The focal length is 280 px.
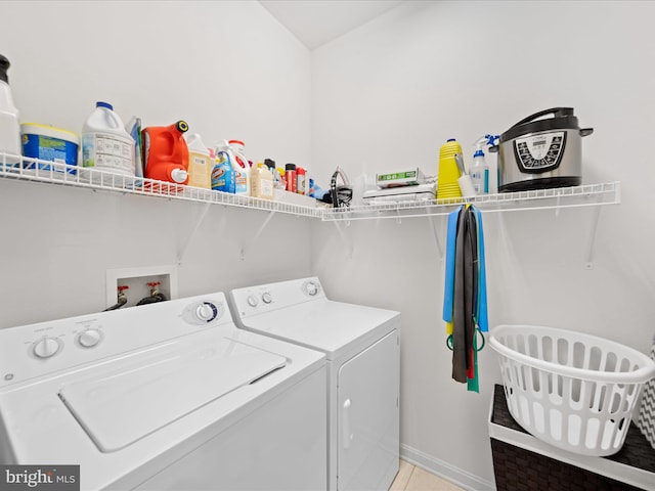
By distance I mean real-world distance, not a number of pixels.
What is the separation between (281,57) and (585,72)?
187cm

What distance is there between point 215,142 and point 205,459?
5.02 ft

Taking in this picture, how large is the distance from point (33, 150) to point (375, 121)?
185cm

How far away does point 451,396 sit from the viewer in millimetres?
1760

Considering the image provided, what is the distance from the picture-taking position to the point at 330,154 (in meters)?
2.31

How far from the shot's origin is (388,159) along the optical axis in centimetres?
202

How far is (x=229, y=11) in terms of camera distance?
1759mm

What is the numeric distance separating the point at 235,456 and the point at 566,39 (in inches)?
90.0

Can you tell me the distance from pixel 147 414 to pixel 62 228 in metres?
0.85

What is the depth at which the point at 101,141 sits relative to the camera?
3.15 ft

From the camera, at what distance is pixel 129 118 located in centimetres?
131

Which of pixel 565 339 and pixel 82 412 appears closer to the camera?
pixel 82 412

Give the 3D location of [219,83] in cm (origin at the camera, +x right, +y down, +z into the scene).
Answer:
(-65, -98, 171)

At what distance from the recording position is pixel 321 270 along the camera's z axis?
7.64 feet

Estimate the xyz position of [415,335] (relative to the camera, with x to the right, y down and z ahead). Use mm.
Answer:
(583, 597, 1889)

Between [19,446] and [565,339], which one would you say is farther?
[565,339]

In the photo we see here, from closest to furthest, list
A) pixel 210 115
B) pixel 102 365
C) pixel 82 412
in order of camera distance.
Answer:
pixel 82 412 < pixel 102 365 < pixel 210 115

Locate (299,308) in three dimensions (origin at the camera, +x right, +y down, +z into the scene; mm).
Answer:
(-181, 404, 1821)

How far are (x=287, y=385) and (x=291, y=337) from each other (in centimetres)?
36

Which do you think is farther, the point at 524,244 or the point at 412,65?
the point at 412,65

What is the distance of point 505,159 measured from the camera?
1.29 meters

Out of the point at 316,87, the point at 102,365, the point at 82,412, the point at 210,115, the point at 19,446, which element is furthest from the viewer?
the point at 316,87

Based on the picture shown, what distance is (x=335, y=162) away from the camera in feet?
7.50
